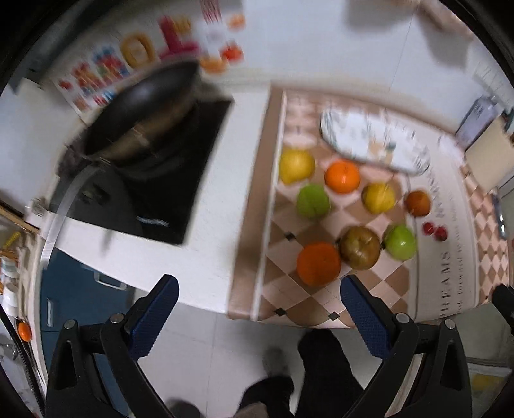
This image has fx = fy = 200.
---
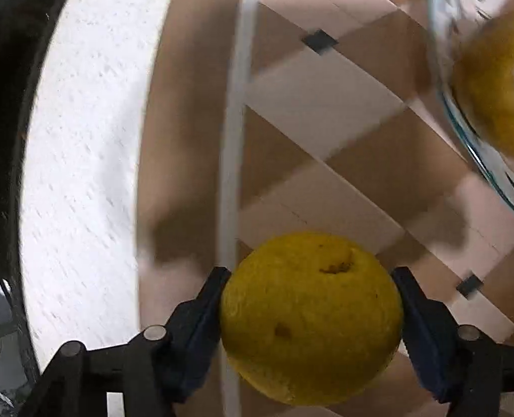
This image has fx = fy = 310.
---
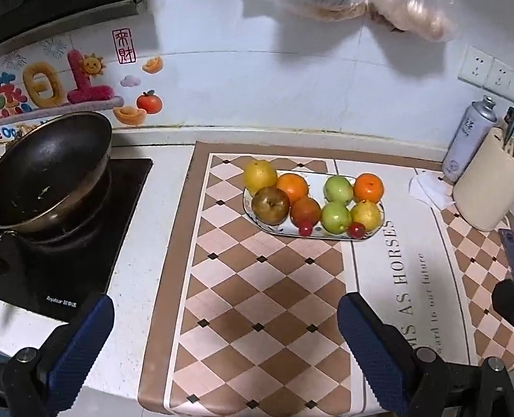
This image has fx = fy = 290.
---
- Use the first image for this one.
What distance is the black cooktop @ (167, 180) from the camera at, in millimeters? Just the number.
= 371
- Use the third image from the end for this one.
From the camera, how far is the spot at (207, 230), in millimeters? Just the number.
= 323
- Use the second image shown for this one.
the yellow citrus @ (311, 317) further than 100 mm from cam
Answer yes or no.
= no
